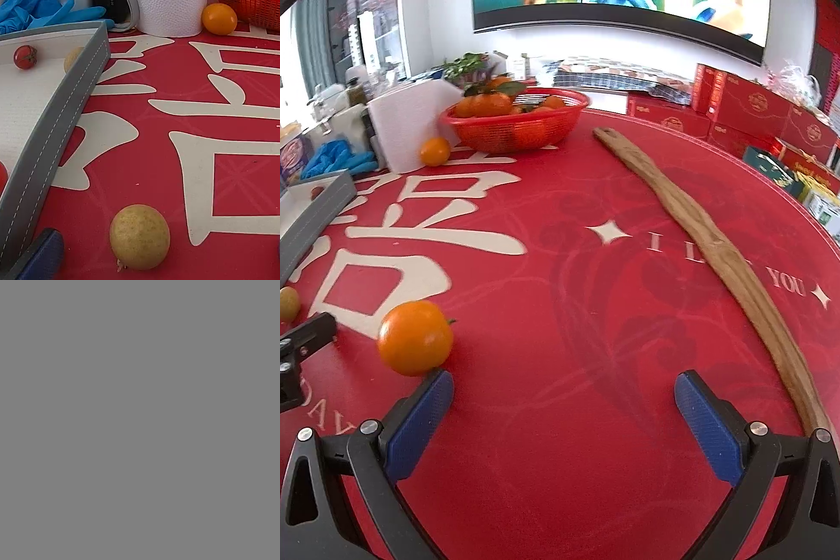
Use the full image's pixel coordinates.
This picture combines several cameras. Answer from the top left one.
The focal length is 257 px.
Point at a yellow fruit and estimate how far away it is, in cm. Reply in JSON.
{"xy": [140, 236], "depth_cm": 9.7}
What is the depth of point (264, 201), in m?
0.125
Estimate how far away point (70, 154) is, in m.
0.147
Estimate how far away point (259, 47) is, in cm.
21.6
